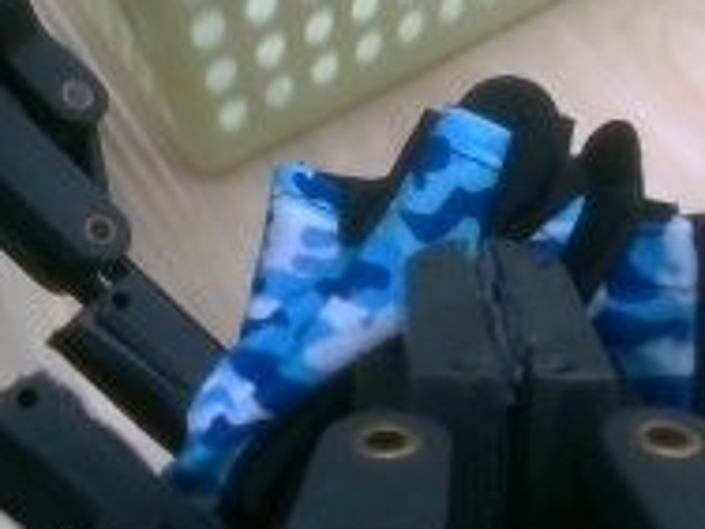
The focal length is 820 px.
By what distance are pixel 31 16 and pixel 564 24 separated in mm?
187

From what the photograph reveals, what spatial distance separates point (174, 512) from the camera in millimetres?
100

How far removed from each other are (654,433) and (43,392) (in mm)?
83

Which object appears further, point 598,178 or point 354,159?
point 354,159

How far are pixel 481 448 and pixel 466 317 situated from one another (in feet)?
0.05

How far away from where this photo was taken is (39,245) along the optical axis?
13.3 cm

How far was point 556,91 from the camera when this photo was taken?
0.25 metres

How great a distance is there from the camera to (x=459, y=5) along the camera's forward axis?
0.24 m

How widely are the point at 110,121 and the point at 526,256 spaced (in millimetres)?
196

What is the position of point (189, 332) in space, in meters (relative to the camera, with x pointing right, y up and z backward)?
(-0.027, -0.011, -0.136)

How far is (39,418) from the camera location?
115 mm

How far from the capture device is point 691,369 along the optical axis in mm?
106

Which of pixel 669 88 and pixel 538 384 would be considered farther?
pixel 669 88

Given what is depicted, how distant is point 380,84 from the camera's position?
0.823ft

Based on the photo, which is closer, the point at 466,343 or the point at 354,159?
the point at 466,343

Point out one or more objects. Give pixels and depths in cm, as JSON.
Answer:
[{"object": "glove", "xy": [358, 260], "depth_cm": 11.0}]

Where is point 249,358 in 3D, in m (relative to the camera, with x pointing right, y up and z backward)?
(-0.013, -0.012, -0.105)

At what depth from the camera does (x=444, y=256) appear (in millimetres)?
100
